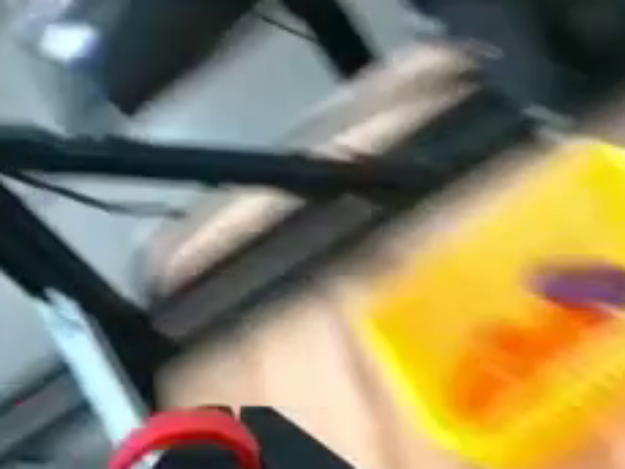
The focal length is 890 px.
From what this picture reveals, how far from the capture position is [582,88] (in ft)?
1.900

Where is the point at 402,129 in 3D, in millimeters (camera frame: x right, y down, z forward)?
(59, -72, 646)

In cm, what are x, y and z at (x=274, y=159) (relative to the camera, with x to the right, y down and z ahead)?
(-2.6, -4.6, 56.3)

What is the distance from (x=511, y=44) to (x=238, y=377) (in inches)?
10.92

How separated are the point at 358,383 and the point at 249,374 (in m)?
0.087

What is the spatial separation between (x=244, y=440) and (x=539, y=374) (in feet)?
1.258

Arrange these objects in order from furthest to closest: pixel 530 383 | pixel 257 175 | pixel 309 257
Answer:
pixel 309 257, pixel 257 175, pixel 530 383

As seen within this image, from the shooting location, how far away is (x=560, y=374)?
0.410 m

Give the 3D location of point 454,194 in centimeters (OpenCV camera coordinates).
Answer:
(8.8, -2.4, 59.8)

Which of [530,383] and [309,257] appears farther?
[309,257]

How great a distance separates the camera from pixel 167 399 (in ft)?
2.010

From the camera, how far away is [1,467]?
0.659m

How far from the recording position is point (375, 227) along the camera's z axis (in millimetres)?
608

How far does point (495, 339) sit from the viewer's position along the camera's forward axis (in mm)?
482

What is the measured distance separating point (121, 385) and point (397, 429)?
0.612 feet

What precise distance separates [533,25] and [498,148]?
0.076 metres

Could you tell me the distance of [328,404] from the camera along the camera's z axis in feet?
1.746

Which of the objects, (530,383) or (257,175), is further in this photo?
(257,175)

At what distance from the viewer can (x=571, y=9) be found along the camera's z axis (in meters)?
0.556

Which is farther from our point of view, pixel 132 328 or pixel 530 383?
pixel 132 328

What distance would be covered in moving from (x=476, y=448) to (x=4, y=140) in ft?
1.020

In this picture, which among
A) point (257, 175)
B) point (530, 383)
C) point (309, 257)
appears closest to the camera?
point (530, 383)

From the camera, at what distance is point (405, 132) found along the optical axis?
2.096 feet
